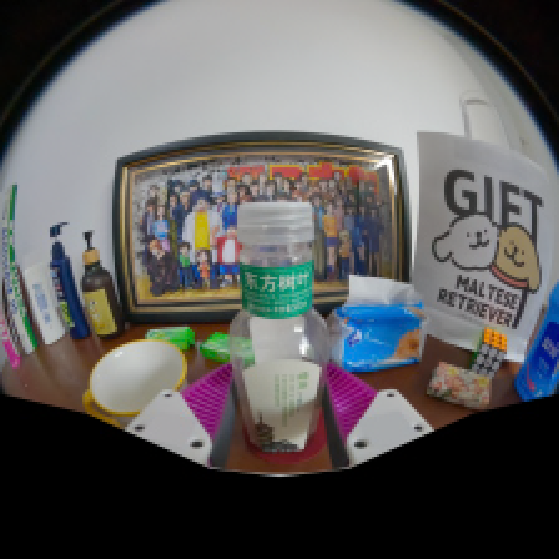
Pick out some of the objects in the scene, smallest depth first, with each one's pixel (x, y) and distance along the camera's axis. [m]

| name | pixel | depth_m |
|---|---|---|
| white yellow bowl | [123, 383] | 0.148 |
| blue tissue pack | [365, 338] | 0.246 |
| green snack package | [215, 348] | 0.282 |
| brown pump bottle | [103, 310] | 0.284 |
| green snack package | [183, 338] | 0.305 |
| framed picture | [175, 203] | 0.349 |

